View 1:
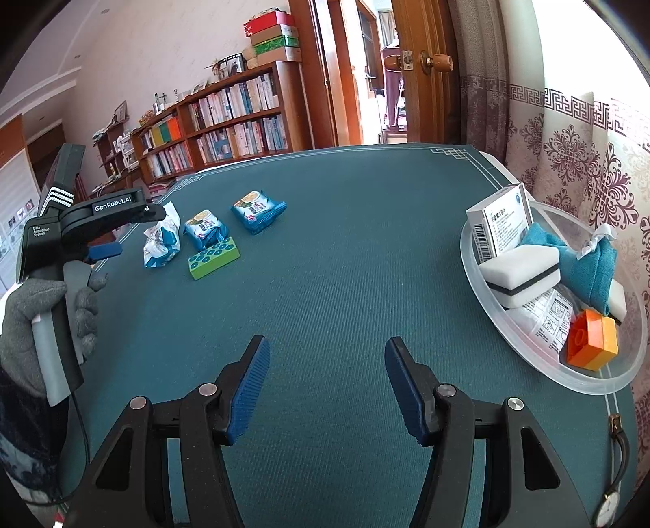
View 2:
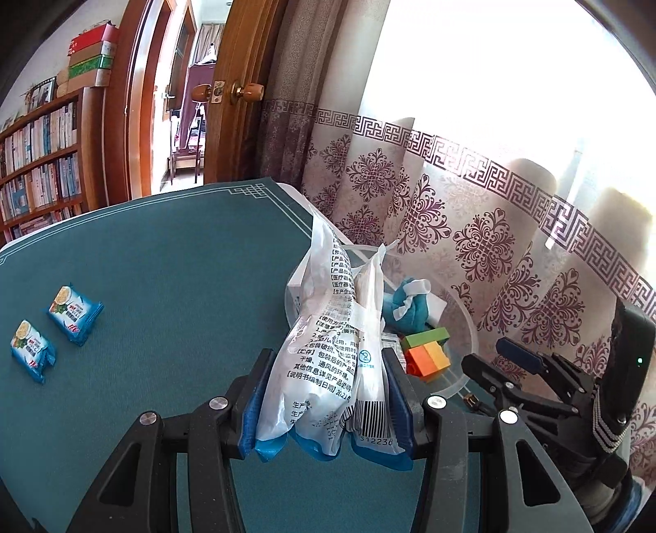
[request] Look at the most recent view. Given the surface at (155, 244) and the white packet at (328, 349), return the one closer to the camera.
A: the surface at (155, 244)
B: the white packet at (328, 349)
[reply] B
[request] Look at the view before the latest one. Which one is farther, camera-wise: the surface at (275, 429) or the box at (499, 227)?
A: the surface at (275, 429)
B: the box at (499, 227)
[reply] B
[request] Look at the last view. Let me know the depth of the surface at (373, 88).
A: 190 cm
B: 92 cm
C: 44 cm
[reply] C
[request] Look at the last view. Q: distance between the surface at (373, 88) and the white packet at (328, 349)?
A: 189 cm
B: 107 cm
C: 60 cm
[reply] C
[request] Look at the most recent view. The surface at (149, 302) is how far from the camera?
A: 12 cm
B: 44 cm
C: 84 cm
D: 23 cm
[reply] D
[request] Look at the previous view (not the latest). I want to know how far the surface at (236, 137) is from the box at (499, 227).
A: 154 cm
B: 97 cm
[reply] A
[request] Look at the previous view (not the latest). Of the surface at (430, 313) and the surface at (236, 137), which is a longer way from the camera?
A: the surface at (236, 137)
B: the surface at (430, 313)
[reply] A
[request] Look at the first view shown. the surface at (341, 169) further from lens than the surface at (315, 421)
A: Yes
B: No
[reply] A
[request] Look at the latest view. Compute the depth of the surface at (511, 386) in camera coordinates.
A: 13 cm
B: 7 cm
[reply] A
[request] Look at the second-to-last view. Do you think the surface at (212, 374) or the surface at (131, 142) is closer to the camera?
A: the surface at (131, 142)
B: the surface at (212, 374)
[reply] B
